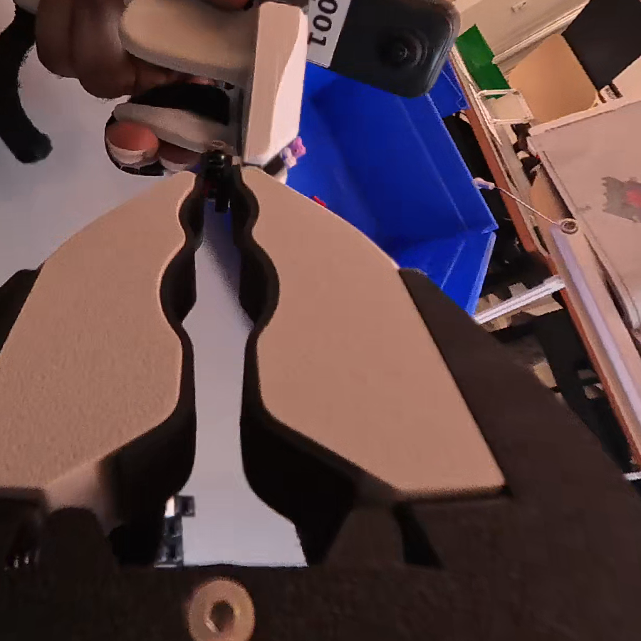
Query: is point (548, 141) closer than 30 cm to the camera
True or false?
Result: false
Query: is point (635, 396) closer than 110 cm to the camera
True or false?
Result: true
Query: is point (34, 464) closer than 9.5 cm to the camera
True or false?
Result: true
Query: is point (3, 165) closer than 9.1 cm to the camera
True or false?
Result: false
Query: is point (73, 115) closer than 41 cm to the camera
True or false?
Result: true
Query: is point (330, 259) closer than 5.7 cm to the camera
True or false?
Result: false
